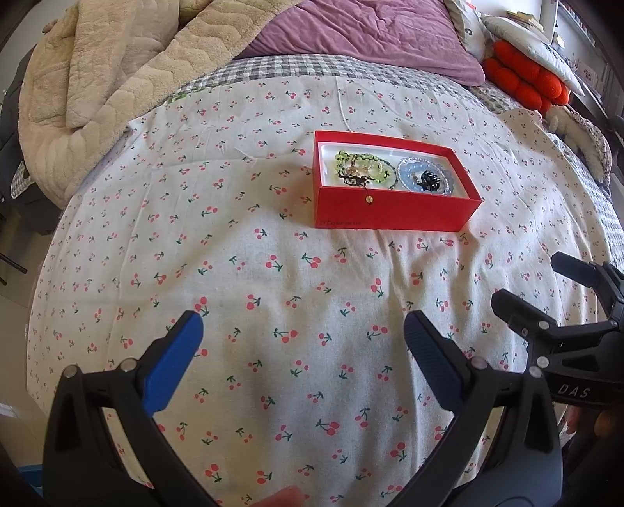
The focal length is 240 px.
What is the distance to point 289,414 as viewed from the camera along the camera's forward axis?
0.492 ft

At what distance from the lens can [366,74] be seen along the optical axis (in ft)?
1.270

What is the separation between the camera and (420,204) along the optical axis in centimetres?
20.8

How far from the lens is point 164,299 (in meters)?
0.189

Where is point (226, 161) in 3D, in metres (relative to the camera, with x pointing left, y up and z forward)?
(0.099, 0.111, 0.292)

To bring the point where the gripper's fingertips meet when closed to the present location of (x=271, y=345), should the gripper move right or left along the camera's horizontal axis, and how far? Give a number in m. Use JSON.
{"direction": "left", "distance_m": 0.024}

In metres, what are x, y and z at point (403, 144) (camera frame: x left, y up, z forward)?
(-0.121, 0.120, 0.250)

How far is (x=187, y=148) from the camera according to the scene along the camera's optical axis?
11.73 inches

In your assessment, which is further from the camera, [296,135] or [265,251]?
[296,135]

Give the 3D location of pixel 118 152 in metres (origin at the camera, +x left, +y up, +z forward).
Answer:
(0.363, 0.186, 0.348)

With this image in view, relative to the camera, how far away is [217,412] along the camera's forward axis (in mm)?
148

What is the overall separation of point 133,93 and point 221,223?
424mm

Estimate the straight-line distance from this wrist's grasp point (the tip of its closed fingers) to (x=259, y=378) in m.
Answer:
0.083

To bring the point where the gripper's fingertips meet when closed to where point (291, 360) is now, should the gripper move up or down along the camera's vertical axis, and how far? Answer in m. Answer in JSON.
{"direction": "down", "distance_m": 0.055}

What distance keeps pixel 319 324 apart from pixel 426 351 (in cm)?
11.5

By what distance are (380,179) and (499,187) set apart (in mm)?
243

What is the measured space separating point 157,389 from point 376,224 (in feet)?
0.746

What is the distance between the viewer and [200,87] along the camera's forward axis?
14.45 inches

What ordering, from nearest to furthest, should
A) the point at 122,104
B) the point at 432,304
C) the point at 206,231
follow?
the point at 432,304 → the point at 206,231 → the point at 122,104

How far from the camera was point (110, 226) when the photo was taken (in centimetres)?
25.7

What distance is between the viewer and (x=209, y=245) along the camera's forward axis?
0.220 meters

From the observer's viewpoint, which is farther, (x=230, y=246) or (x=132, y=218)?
(x=132, y=218)

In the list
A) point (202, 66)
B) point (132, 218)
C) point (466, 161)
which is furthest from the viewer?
point (202, 66)

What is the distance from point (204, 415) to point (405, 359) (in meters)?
0.172

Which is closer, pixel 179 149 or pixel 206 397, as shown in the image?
pixel 206 397

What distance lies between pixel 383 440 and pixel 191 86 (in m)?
0.606

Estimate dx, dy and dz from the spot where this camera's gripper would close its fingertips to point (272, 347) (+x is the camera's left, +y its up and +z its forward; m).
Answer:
(0.023, -0.046, 0.048)
